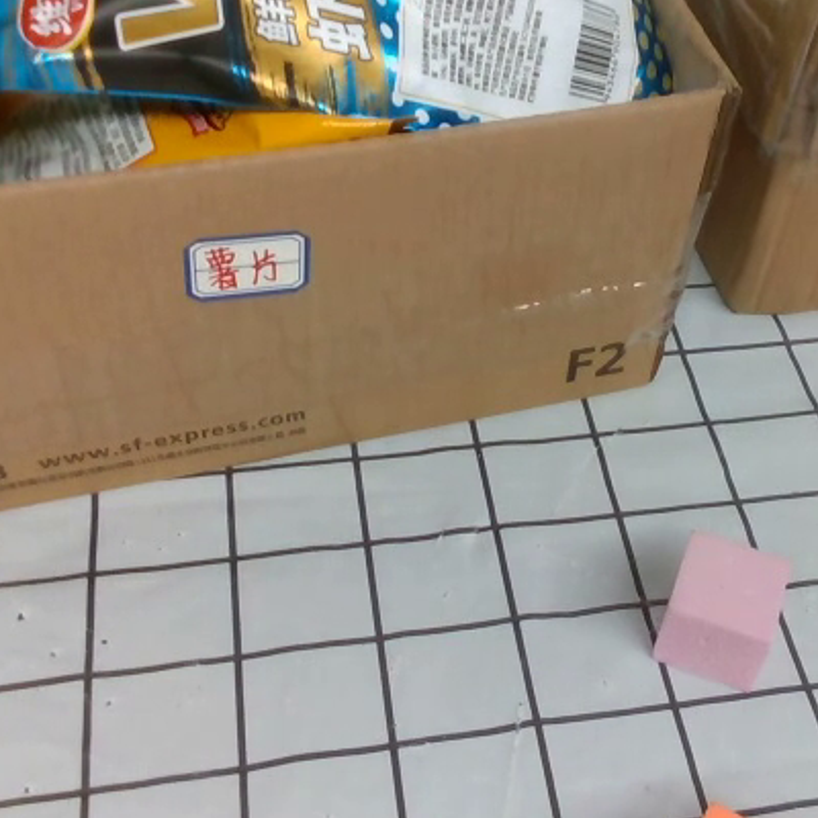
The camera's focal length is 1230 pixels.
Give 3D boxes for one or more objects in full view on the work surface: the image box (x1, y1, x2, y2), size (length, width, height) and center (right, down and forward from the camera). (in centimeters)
- pink cube: [654, 534, 789, 691], [3.5, 3.4, 3.4], [10.5, 7.1, 41.1] cm

